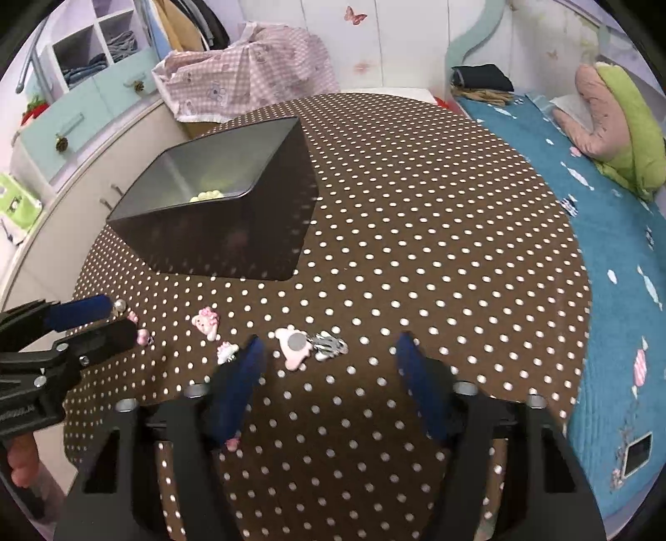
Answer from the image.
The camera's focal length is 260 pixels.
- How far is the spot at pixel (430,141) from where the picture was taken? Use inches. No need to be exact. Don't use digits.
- nine inches
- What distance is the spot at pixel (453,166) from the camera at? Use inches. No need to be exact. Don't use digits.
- eight inches
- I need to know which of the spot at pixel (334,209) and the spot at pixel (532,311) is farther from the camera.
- the spot at pixel (334,209)
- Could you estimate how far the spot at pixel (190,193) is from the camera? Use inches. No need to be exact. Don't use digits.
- nine inches
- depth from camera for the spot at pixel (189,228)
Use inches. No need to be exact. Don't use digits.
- five inches
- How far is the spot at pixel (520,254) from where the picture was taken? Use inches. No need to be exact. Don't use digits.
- six inches
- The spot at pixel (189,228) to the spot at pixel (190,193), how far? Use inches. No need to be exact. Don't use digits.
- five inches
